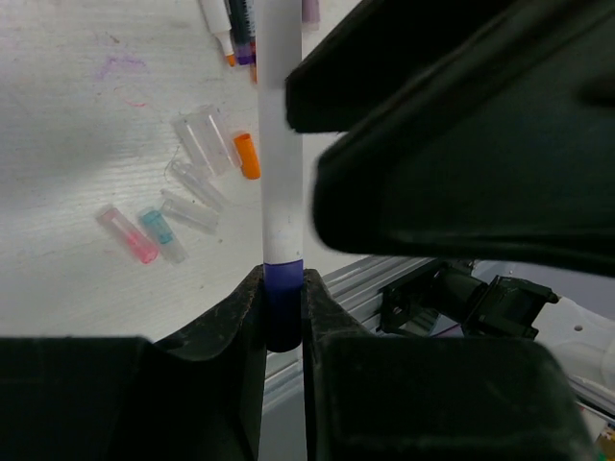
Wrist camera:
1. Find the real distance, not the image one, between the white pen at (281, 144) and the spot at (268, 288). Tell me briefly.
I get 0.044 meters.
2. Find the real distance, not the image one, between the spot at (570, 342) and the table at (67, 115). Tell me briefly.
I get 0.449 meters.
3. Find the real distance, not the image one, between the spot at (76, 323) and the spot at (603, 347). Tell me briefly.
I get 0.439 meters.
4. Find the real distance, not the image one, between the spot at (160, 274) and the spot at (380, 346). Tell me briefly.
I get 0.245 meters.
5. Compare the depth of the spot at (588, 324) and the table at (67, 115); which is closer to the camera? Tell me briefly.
The table at (67, 115).
6. What's the depth of the white pen at (281, 144) in this frame? Tell me briefly.
Looks like 0.108 meters.
7. Which of the spot at (268, 288) or the spot at (603, 347) is the shorter distance from the camera? Tell me briefly.
It's the spot at (268, 288).
